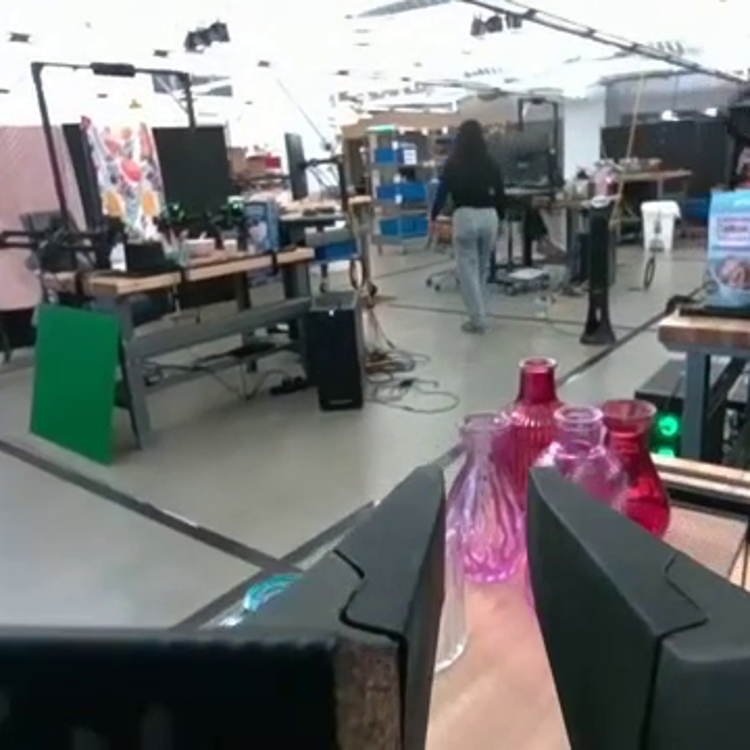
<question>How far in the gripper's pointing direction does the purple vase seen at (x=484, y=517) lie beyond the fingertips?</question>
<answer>The purple vase seen at (x=484, y=517): 28.6 cm.</answer>
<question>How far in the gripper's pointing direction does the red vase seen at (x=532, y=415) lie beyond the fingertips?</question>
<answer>The red vase seen at (x=532, y=415): 36.3 cm.</answer>
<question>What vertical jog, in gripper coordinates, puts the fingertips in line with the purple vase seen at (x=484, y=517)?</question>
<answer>Move the gripper 17.8 cm down.</answer>
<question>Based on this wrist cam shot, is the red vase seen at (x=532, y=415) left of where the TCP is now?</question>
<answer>No</answer>
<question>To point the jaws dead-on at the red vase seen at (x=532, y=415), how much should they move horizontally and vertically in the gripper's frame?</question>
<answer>Shift 6.3 cm right and 13.9 cm down.</answer>
